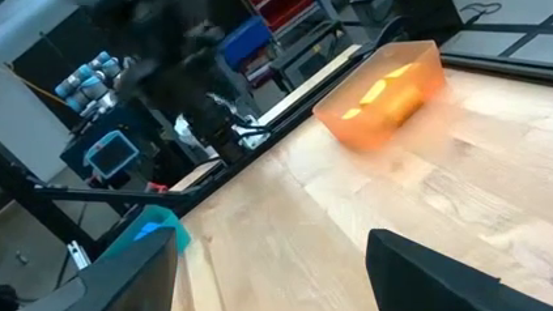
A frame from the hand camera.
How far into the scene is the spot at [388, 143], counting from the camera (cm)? about 64.2 centimetres
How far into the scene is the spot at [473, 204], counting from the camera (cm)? about 46.2 centimetres
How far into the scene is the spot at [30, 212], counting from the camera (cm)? about 76.4 centimetres
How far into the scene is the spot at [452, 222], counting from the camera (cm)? about 45.8 centimetres
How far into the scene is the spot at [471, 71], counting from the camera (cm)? about 66.1 centimetres
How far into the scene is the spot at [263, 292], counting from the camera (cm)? about 54.1 centimetres
